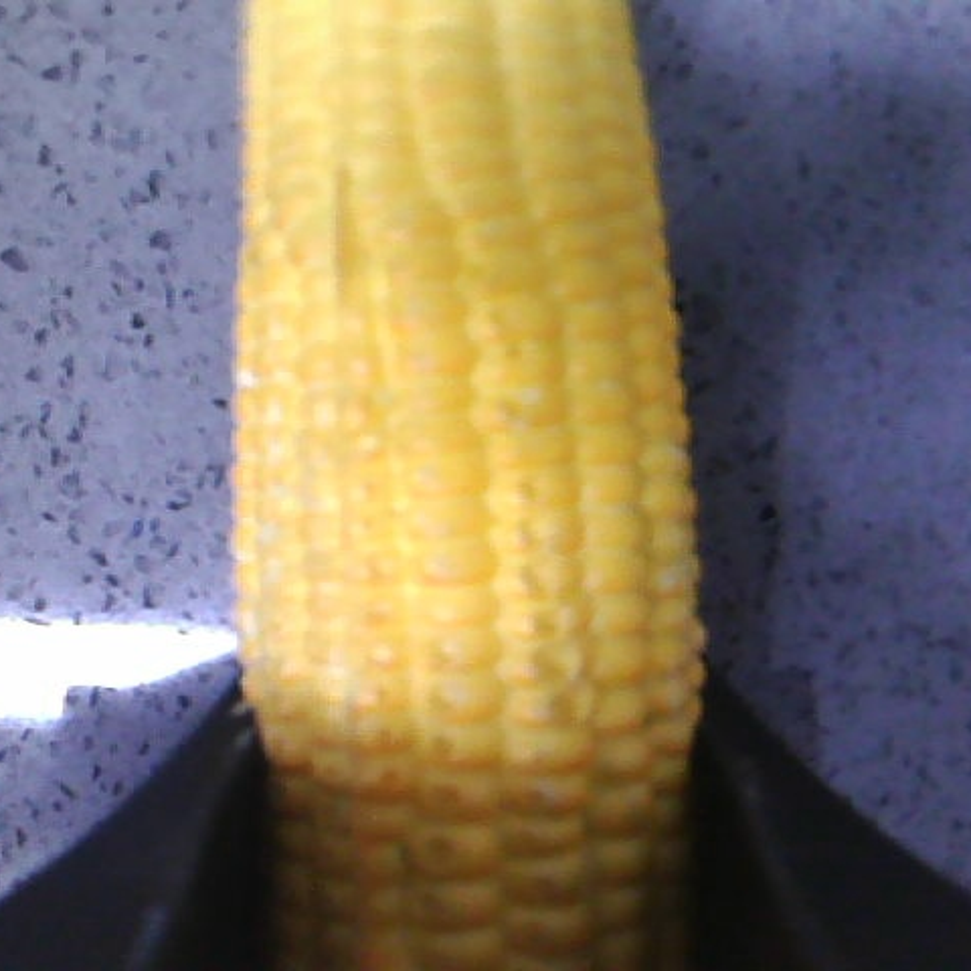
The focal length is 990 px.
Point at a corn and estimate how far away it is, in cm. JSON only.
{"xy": [472, 638], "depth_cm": 8.3}
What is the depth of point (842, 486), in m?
0.14
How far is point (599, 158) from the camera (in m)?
0.09
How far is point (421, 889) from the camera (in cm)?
8.6
